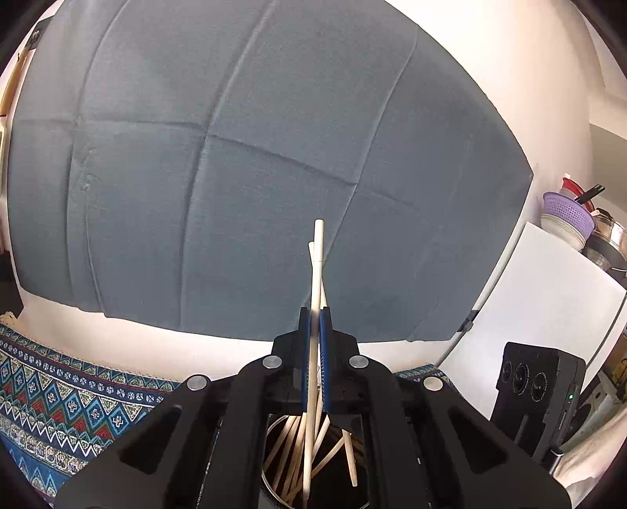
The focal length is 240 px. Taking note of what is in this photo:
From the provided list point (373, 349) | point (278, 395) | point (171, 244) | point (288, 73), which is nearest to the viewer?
point (278, 395)

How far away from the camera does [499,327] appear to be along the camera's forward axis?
1.943 ft

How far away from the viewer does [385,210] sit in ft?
1.174

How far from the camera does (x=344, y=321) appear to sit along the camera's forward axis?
0.451 m

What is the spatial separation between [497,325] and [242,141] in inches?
33.80

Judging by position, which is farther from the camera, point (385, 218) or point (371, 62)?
point (385, 218)

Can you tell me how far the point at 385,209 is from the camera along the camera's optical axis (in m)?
0.357

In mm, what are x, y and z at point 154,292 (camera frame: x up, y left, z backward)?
(-56, 233, -301)

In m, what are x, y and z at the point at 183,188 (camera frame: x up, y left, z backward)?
(0.079, 0.154, -0.251)

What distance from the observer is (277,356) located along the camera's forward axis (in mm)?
85

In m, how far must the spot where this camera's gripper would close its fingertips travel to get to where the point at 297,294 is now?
0.252

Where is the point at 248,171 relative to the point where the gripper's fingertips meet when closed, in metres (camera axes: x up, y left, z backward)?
(0.135, 0.076, -0.138)

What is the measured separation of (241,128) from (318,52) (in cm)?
14.0

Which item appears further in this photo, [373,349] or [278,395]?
[373,349]

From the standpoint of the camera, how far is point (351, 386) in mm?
72

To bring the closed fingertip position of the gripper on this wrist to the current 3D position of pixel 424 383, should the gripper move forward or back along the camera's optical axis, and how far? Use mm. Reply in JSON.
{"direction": "back", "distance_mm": 66}

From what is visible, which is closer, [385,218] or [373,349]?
[385,218]

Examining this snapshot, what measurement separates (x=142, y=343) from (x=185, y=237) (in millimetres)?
224

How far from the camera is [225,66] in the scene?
20.0 centimetres

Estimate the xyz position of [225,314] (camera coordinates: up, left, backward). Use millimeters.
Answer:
(-94, 137, -359)

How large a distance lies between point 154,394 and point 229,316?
0.176 meters

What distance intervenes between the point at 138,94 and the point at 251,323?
378 mm

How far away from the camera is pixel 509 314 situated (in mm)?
568

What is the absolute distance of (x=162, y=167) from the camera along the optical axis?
0.756ft

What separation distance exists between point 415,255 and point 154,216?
430 millimetres

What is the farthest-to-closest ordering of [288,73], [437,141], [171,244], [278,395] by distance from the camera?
1. [437,141]
2. [171,244]
3. [288,73]
4. [278,395]

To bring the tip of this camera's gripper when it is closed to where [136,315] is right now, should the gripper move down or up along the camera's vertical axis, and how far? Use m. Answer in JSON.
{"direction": "down", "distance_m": 0.063}
